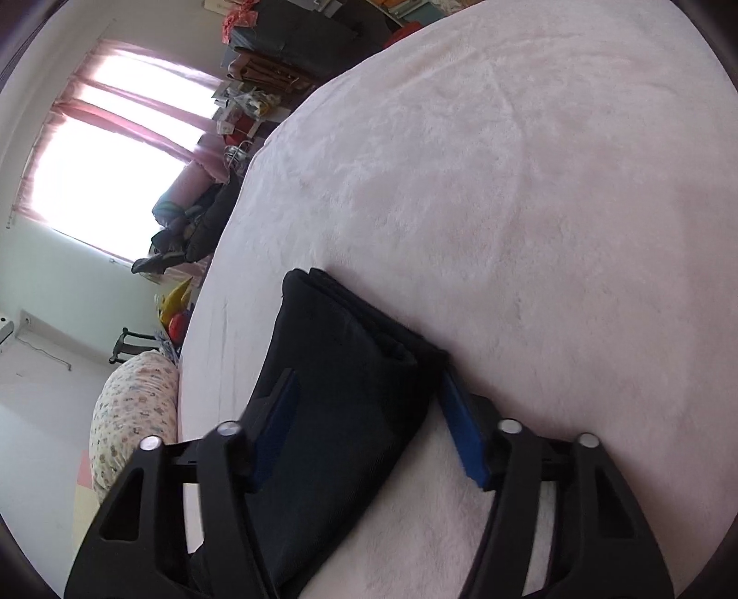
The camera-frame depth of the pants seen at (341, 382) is 157 millimetres.
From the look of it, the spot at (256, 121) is 1558 millimetres from the camera.
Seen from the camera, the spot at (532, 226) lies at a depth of 100 millimetres.
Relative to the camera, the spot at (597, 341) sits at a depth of 70 millimetres.
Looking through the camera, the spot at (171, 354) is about 1345 millimetres away.
